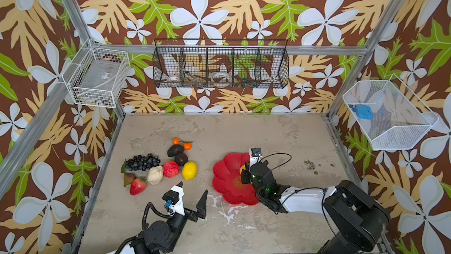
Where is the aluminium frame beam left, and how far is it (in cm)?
(37, 128), 62.4 cm
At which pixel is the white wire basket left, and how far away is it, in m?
(97, 77), 0.869 m
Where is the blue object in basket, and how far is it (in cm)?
(363, 111), 87.4 cm
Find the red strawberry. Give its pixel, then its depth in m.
(138, 185), 0.910 m
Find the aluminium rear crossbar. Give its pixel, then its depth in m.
(111, 48), 0.928 m
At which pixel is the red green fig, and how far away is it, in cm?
(128, 178), 93.4 cm
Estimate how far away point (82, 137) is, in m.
0.908
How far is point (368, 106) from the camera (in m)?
0.896
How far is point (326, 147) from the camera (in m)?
1.099
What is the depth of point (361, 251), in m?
0.503
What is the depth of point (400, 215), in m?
0.794
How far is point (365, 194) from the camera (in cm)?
50.1
